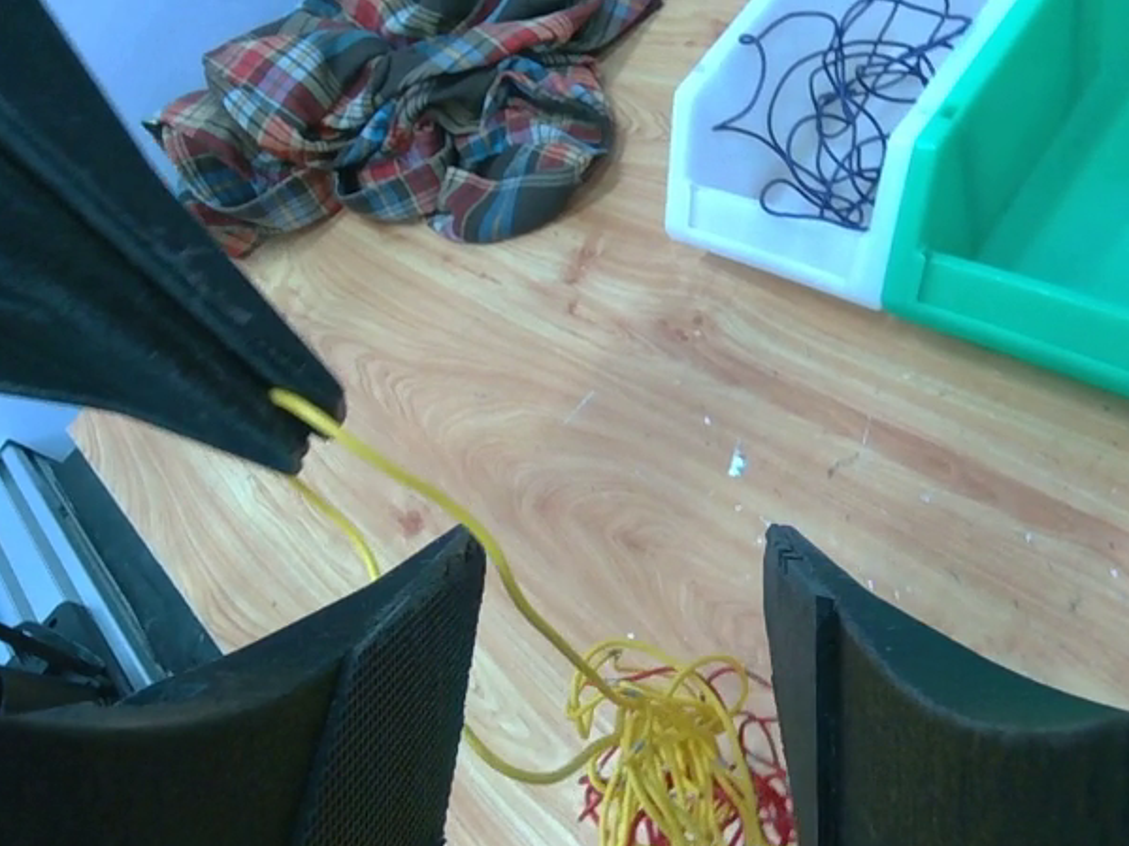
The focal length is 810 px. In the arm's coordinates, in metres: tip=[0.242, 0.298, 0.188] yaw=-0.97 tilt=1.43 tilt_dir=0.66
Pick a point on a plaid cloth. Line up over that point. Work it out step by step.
Plaid cloth: pixel (402, 106)
Where the gripper would land: (828, 738)
Gap right in the picture ≈ -0.207 m
Gap up in the picture ≈ 0.371 m
Picture right, in the arm's axes = (cos(yaw), sin(yaw)) = (cos(-0.97), sin(-0.97)) = (0.565, -0.825)
Picture up, in the arm's axes = (-sin(yaw), cos(yaw)) = (0.825, 0.565)
Move = gap right × picture right + gap up × picture up = -0.207 × (0.565, -0.825) + 0.371 × (0.825, 0.565) = (0.189, 0.380) m
Goal = tip + move = (0.242, 0.298) + (0.189, 0.380) = (0.431, 0.678) m
Length of the move = √(0.189² + 0.380²) = 0.424 m
Already lined up (within 0.02 m)? 0.424 ≥ 0.02, so no
